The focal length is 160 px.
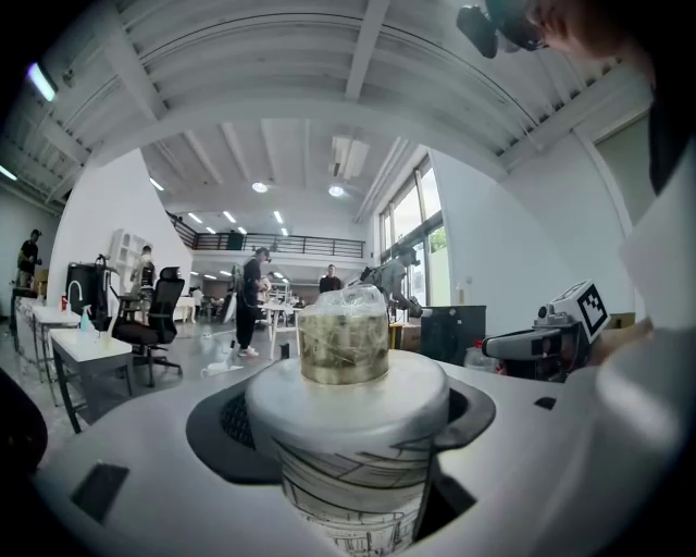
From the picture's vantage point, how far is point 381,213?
6.30 meters

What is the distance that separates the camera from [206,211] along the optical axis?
5996 mm

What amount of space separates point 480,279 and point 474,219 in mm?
871

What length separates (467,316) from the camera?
1.39 meters

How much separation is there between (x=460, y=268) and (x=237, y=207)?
332.86 inches

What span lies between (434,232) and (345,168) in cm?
359.8

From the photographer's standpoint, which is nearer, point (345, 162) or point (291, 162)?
point (345, 162)

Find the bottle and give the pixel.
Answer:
[346, 435]

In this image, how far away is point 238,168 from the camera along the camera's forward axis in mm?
5289

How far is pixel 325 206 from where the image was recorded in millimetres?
6965

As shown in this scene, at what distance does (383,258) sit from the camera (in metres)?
5.88

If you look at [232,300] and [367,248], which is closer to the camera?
[232,300]

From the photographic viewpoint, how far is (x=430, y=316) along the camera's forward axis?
174.8 cm

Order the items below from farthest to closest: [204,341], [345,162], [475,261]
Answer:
1. [345,162]
2. [204,341]
3. [475,261]

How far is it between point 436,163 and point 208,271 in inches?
349.74

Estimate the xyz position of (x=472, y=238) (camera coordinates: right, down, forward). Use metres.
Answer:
(1.833, -0.604, 1.998)

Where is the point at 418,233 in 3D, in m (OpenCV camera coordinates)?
(1.778, -1.161, 3.773)

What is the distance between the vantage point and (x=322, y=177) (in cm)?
597.8
